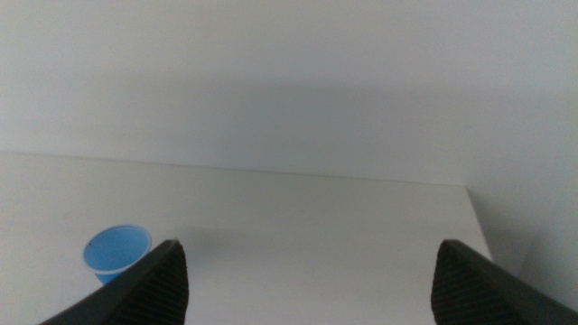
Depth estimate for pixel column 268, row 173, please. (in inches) 27.5 inches or so.
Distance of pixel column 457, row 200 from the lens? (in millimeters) That's 637 millimeters.
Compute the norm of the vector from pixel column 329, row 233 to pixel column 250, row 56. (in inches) I'd say 10.8 inches.
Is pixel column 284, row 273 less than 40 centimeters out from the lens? no
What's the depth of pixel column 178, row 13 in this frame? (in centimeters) About 55.9 centimeters.
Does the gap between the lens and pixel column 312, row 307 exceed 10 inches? yes
